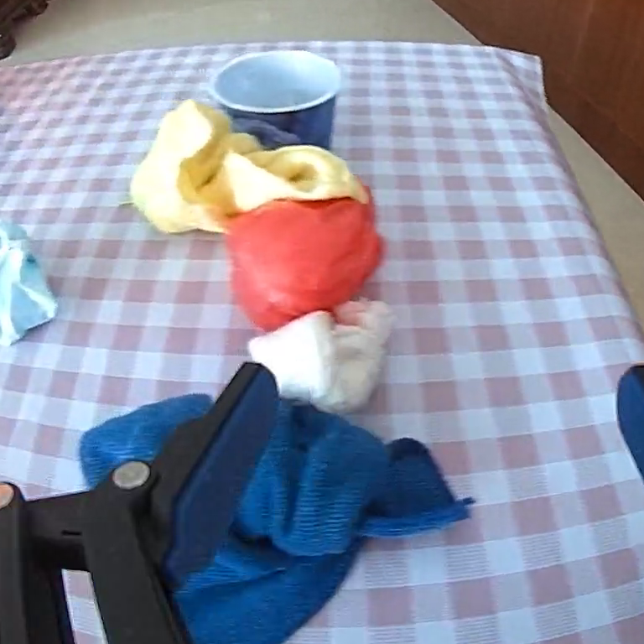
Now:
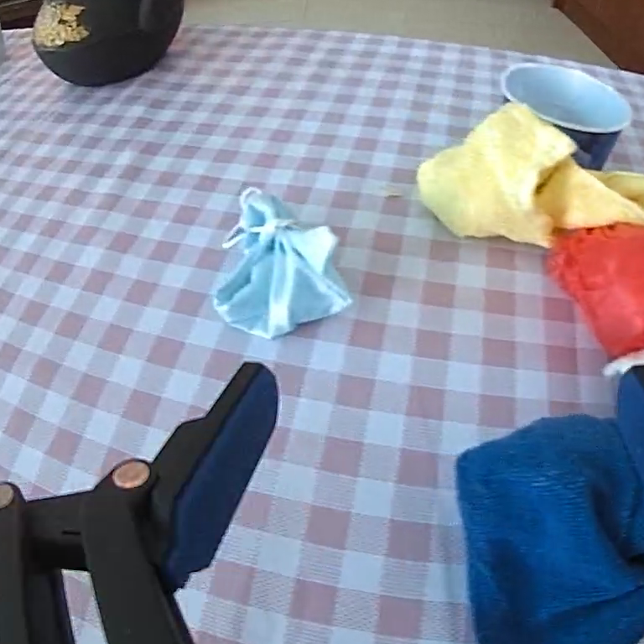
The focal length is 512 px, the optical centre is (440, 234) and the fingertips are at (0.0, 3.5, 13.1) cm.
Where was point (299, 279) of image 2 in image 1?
[15, 291]
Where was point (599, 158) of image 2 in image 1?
[309, 136]
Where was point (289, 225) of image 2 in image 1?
[17, 245]
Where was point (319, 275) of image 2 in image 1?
[30, 286]
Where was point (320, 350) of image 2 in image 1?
[43, 351]
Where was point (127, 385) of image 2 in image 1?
out of view
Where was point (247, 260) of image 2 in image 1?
out of view
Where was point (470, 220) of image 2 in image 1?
[160, 218]
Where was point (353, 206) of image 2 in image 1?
[90, 219]
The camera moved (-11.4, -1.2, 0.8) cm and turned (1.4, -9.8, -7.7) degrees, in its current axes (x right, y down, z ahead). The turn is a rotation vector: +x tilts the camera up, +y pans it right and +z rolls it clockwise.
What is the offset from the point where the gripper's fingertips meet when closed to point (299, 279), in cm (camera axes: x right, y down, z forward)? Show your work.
Same point in image 1: (15, 291)
Lens distortion: too large to triangulate
Depth ≈ 20.7 cm
Right of the camera ≈ -5.9 cm
Down from the camera ≈ 1.9 cm
From the fingertips = (right, down, depth) - fingertips = (-5.9, 1.9, 20.7) - (0.0, 3.5, 13.1) = (-5.9, -1.6, 7.6) cm
Is that point where the fingertips would close? no
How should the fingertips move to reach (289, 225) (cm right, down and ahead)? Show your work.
Same point in image 1: (17, 245)
Lens distortion: too large to triangulate
Depth ≈ 22.9 cm
Right of the camera ≈ -7.0 cm
Down from the camera ≈ -0.4 cm
From the fingertips = (right, down, depth) - fingertips = (-7.0, -0.4, 22.9) - (0.0, 3.5, 13.1) = (-7.0, -3.9, 9.8) cm
Is that point where the fingertips would close? no
